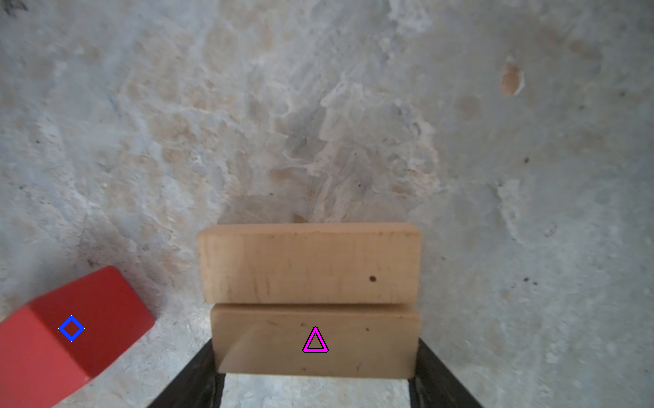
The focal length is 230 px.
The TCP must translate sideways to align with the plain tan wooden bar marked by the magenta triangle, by 0.1 cm to the right.
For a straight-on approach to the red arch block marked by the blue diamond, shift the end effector 7.8 cm to the left and 2.6 cm up.
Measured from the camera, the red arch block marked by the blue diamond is 7.3 cm away.
